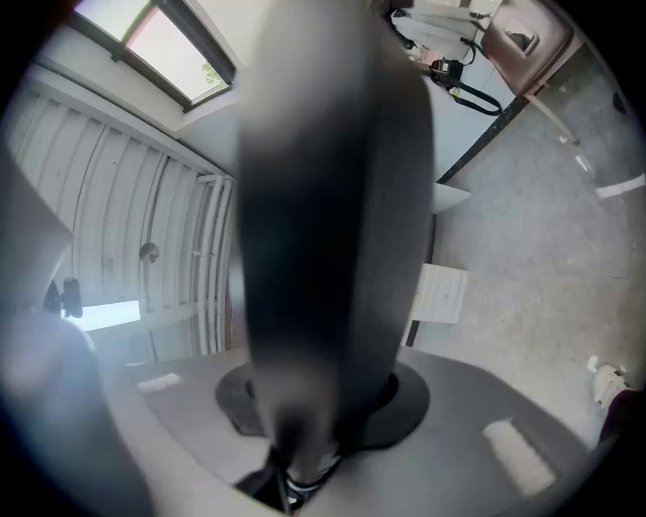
| the spot at (211, 272) or the spot at (426, 338) in front | the spot at (426, 338) |
| range to the spot at (455, 297) | 87 centimetres |
| depth of the spot at (445, 328) | 100 centimetres |
| depth to the spot at (449, 332) | 94 centimetres |
| the spot at (449, 332) ↔ the spot at (445, 328) distance | 6 centimetres |
